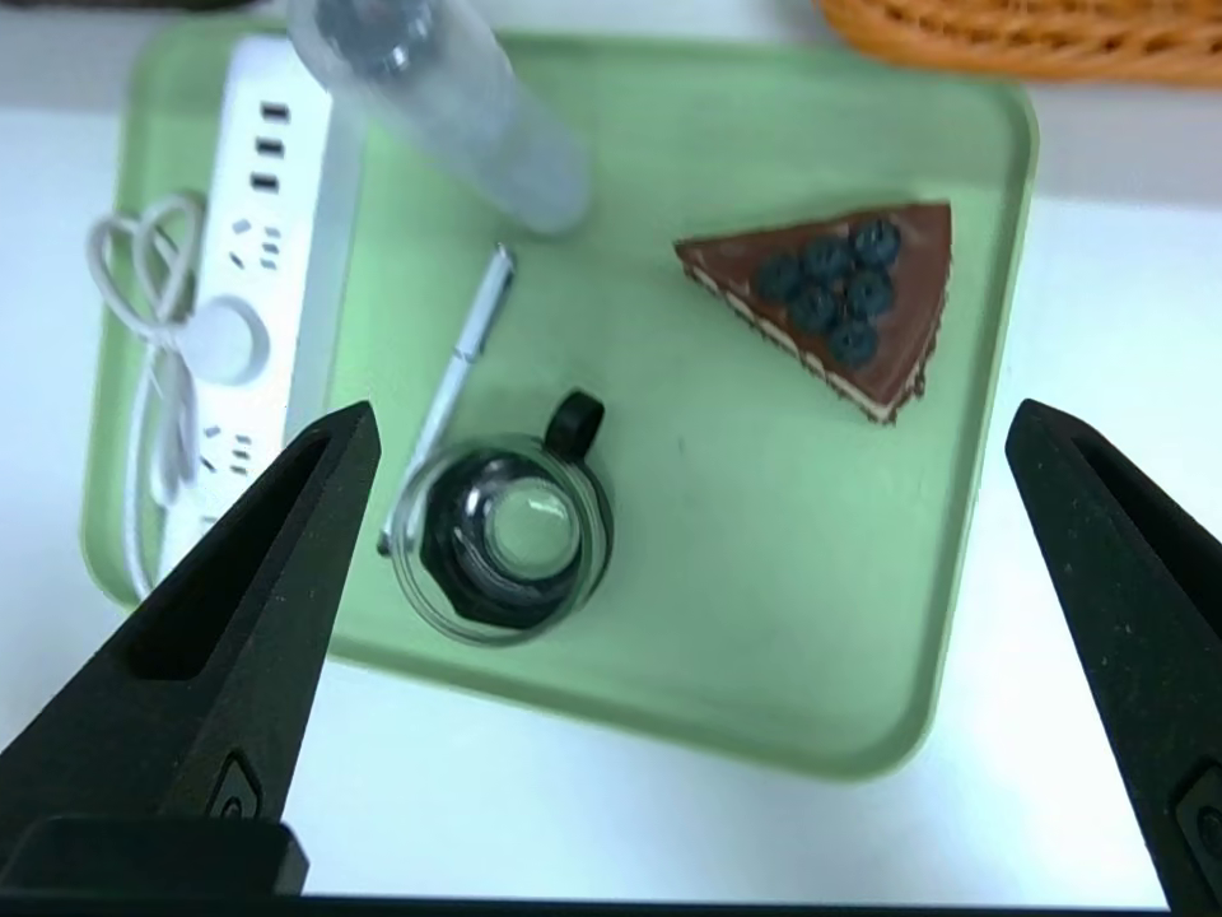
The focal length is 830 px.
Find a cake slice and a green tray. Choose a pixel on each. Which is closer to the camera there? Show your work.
Cake slice: pixel (830, 282), depth: about 27.1 cm
Green tray: pixel (750, 647), depth: about 32.2 cm
Comparison: 27.1 < 32.2
Answer: cake slice
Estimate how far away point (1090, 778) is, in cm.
29.5
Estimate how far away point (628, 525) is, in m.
0.33
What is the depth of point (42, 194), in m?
0.40
